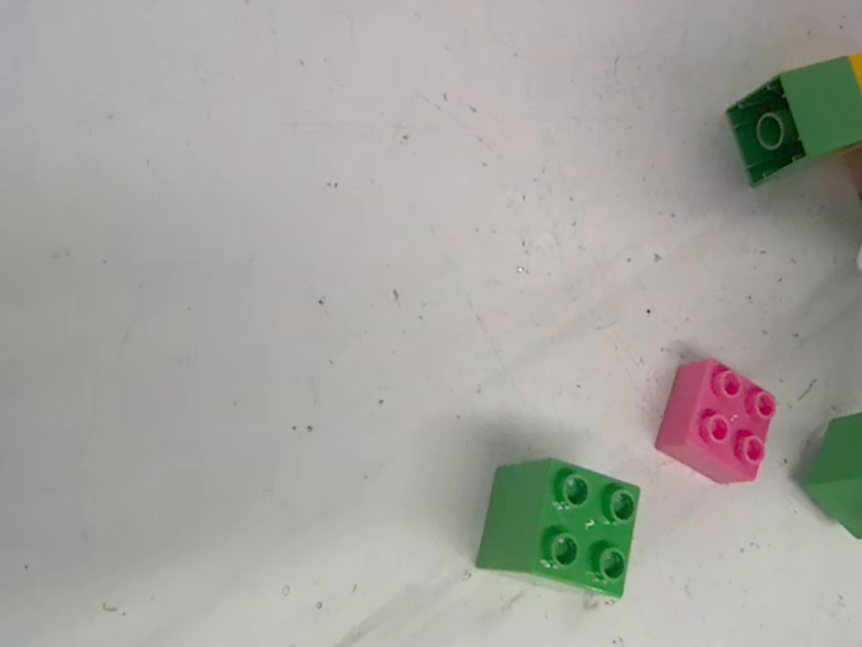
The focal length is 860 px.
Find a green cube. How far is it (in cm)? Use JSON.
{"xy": [558, 511], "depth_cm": 24.4}
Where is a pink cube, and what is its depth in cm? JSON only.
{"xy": [718, 415], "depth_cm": 29.1}
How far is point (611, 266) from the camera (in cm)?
30.8
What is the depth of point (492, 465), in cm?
27.8
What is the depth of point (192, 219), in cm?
24.8
